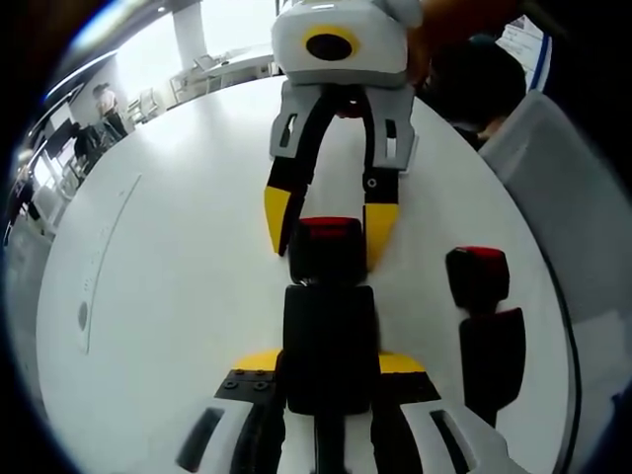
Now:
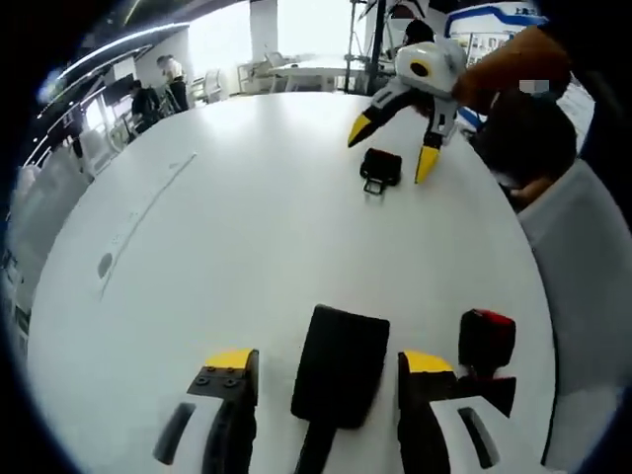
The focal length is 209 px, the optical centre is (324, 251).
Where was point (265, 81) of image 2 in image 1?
[199, 86]
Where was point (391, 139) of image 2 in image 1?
hidden
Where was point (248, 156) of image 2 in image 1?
[192, 162]
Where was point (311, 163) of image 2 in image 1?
[257, 152]
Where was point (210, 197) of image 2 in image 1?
[163, 214]
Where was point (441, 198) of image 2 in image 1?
hidden
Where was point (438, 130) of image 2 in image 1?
moved
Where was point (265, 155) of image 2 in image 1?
[209, 157]
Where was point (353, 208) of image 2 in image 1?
hidden
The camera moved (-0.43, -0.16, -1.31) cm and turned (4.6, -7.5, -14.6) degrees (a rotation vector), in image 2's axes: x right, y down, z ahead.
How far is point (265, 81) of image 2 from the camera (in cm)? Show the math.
In image 1: (199, 86)
Lens distortion: too large to triangulate
Estimated depth ≈ 270.9 cm
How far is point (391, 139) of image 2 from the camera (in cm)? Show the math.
In image 1: hidden, so can't triangulate
Estimated depth ≈ 33.8 cm
